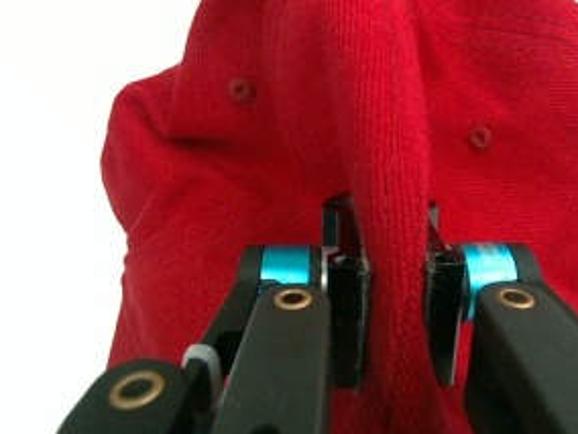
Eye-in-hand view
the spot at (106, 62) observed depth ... 9.6 inches.
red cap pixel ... (387, 172)
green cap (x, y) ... Not in this picture.
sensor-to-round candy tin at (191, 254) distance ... Can't see any round candy tin.
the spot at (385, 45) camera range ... 3.6 inches.
